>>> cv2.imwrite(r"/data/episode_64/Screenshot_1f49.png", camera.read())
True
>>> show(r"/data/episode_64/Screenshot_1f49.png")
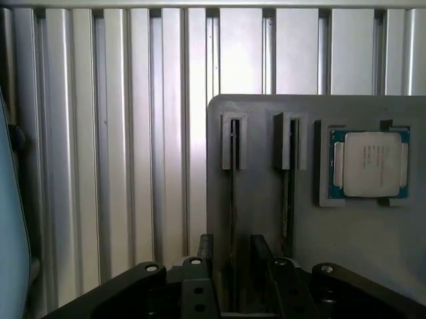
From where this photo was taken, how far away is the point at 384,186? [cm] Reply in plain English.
It's 16.9 cm away.
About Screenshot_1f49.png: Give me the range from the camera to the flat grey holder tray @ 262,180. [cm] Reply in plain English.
About 18.1 cm from the camera.
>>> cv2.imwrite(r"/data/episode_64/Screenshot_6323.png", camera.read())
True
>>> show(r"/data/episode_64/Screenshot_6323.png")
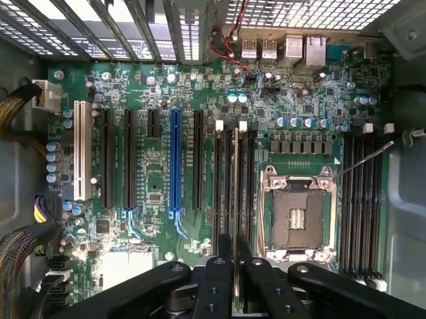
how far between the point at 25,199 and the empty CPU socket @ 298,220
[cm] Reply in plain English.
approx 24.1 cm
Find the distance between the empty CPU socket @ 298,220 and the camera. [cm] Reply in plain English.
About 25.0 cm from the camera.
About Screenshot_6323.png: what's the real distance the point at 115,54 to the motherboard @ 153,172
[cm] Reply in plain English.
Straight line: 10.8 cm.
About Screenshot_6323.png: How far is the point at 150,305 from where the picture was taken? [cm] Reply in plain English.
I'd say 8.9 cm.
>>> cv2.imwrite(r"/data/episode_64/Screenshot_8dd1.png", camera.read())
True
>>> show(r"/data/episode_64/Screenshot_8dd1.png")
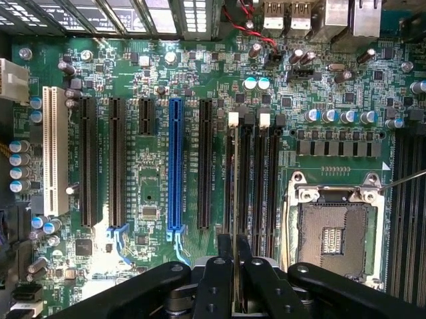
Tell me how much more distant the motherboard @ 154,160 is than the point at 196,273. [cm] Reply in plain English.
Close to 8.3 cm.
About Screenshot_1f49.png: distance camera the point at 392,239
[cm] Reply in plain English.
It's 18.4 cm away.
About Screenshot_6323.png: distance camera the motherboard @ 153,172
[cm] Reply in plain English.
Somewhere near 24.2 cm.
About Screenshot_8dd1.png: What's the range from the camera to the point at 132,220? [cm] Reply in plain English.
Approximately 19.0 cm.
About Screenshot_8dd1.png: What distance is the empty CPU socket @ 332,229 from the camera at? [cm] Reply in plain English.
19.2 cm.
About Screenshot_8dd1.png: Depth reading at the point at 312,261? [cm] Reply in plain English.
The depth is 19.2 cm.
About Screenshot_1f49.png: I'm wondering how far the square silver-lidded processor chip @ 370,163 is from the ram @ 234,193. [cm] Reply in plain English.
Straight line: 9.0 cm.
